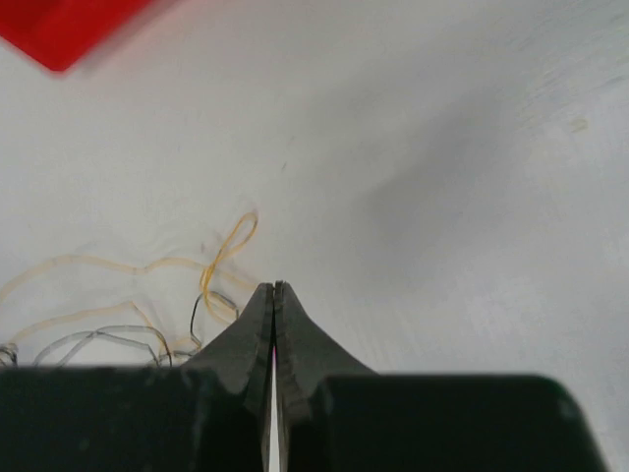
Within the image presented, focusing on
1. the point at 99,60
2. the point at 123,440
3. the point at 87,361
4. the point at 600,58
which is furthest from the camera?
the point at 87,361

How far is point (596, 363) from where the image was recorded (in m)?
0.23

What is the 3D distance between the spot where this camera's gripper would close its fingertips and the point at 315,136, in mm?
122

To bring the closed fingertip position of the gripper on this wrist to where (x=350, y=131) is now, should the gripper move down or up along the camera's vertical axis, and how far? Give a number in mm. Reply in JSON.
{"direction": "up", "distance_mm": 76}

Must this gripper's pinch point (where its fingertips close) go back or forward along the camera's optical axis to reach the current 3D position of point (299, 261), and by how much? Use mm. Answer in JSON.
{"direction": "forward", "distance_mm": 118}

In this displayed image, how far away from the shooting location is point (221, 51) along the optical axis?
24.8cm

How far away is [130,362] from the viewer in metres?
0.34

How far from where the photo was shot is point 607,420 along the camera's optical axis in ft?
0.77

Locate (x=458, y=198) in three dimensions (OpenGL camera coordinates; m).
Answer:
(0.074, 0.020, -0.228)

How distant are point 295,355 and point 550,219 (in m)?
0.18

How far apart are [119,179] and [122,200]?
0.60 inches

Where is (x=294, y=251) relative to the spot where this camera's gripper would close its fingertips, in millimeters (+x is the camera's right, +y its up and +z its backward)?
(2, 8, -118)

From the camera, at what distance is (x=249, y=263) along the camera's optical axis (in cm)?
27.9

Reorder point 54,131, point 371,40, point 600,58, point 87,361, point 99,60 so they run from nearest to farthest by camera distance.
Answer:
1. point 600,58
2. point 371,40
3. point 99,60
4. point 54,131
5. point 87,361

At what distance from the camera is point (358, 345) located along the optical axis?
26.8cm

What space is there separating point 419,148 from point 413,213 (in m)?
0.04

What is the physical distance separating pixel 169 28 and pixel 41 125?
140mm

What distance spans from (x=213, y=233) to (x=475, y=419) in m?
0.27

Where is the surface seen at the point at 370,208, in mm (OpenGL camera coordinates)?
(30, 16, -244)

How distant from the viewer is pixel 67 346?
1.191 ft

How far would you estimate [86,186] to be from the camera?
308 millimetres

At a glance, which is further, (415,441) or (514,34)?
(514,34)

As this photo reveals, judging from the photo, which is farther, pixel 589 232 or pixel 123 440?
pixel 589 232

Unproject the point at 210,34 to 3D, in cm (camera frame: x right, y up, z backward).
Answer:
(-6.3, 12.1, -24.8)

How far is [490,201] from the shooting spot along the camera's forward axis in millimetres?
224

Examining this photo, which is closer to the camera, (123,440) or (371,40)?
(123,440)
